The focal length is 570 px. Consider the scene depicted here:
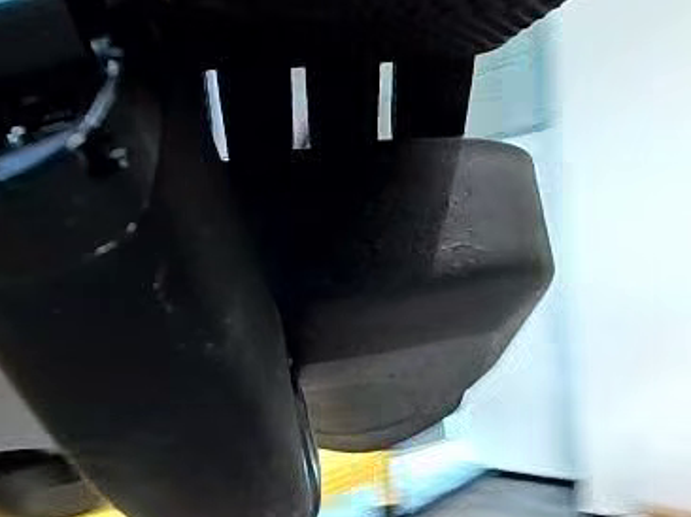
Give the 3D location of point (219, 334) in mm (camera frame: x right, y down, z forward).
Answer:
(-14, 8, 61)

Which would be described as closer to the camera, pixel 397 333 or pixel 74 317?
pixel 74 317

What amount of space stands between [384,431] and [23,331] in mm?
72

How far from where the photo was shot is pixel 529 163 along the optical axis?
9.3cm

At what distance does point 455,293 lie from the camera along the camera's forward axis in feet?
0.25

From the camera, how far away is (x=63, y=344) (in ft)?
0.18

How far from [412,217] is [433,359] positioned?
0.068 ft

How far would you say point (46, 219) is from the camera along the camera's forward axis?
0.159ft

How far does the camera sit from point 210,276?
59 mm

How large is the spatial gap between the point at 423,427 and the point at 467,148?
0.06m

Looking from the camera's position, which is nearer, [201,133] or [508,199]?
[201,133]

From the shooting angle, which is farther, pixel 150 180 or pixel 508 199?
pixel 508 199

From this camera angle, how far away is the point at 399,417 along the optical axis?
0.10 meters

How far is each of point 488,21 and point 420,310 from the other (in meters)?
0.04

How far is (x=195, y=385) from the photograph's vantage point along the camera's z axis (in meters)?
0.06

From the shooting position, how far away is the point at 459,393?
10.0 cm

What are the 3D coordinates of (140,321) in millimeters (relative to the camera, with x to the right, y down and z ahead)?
(-21, 6, 57)

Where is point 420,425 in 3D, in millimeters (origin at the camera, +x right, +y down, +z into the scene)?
(14, 32, 110)

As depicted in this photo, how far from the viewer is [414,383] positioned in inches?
3.51

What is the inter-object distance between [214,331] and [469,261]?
3.5cm
